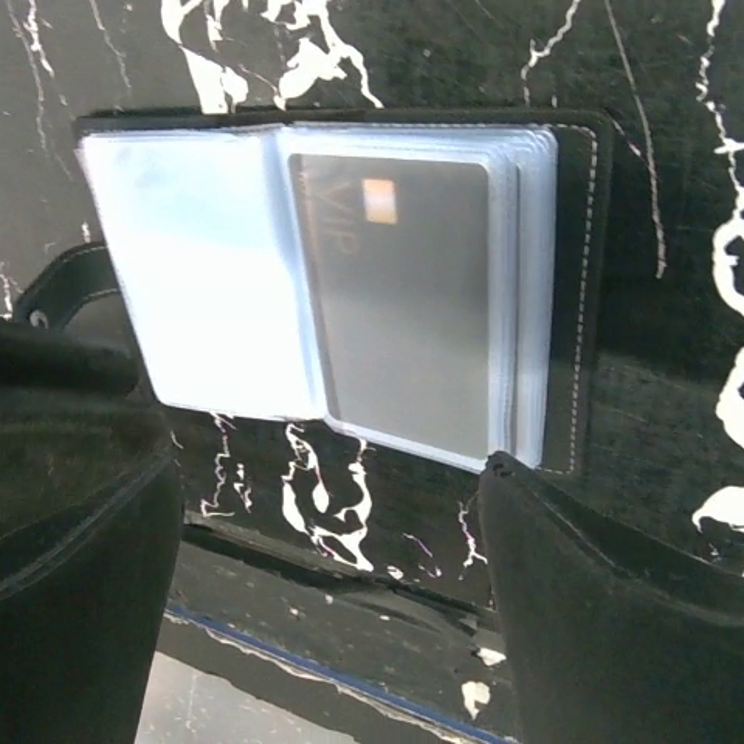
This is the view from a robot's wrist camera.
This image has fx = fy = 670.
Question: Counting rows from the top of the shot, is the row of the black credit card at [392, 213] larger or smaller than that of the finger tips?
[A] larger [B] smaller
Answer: B

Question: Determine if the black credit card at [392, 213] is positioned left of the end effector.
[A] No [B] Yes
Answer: A

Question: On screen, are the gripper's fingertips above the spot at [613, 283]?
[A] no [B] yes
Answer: A

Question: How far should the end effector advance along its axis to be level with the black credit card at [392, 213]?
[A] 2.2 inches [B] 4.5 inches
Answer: A

